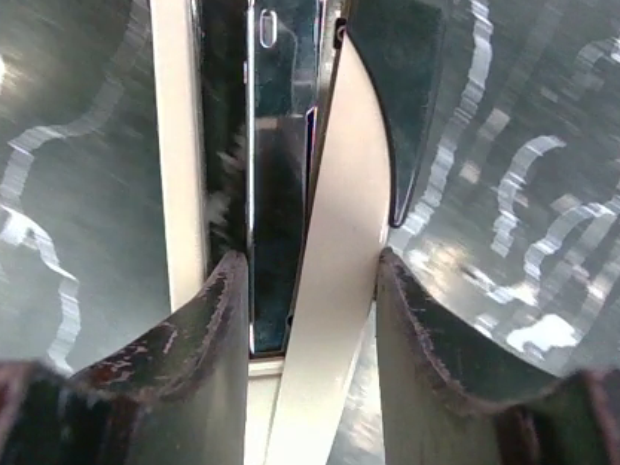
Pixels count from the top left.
how far away is pixel (433, 398) from the camera in this shot
Measure in millimetres. Return JSON.
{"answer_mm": 76}

How far into the scene is pixel (485, 98), counting from the camera? Measure in millimetres. Return JSON.
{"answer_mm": 171}

Pixel (390, 314) vs pixel (106, 339): is the first one nearer the camera? Return JSON.
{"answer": true}

Please report the distance between the lens and pixel (561, 312). Measure in millimetres. Return JSON.
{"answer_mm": 193}

